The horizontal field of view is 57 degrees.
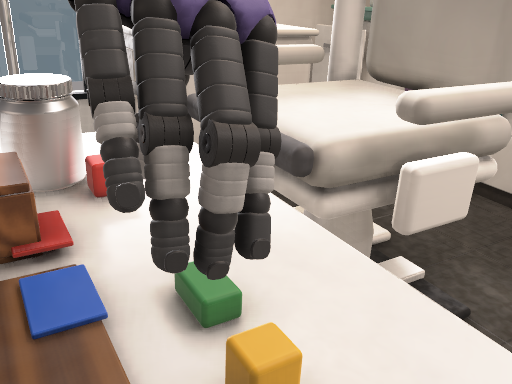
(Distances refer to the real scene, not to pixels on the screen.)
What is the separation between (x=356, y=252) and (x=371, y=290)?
0.250 ft

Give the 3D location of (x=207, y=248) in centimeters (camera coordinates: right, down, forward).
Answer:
(-1.7, 2.0, 16.7)

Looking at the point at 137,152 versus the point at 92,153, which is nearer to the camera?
the point at 137,152

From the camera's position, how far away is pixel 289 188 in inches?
48.39

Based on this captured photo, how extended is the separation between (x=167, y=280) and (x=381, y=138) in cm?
81.2

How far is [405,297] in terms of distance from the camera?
1.550 ft

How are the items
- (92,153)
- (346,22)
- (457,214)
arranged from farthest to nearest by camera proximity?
(346,22) → (457,214) → (92,153)

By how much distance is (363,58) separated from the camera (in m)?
3.386

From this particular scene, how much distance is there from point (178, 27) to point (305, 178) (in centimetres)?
97.0

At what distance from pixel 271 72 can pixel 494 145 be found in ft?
4.528

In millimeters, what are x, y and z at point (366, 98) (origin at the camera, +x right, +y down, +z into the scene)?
(358, -303, 1535)

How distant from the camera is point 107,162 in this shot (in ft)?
0.495

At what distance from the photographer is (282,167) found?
3.659 ft

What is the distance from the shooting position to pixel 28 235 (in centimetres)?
50.0

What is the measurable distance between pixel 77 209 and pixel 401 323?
1.400 feet

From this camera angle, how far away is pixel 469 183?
119.4 cm

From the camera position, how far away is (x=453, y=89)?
106.5 centimetres

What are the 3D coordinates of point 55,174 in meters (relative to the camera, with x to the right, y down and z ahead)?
(-0.281, -0.025, 0.665)

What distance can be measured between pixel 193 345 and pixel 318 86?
1.424 m

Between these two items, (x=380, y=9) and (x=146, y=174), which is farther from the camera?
(x=380, y=9)

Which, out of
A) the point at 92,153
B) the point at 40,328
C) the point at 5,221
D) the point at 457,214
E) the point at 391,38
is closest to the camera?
the point at 40,328

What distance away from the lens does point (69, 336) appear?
38.3 centimetres
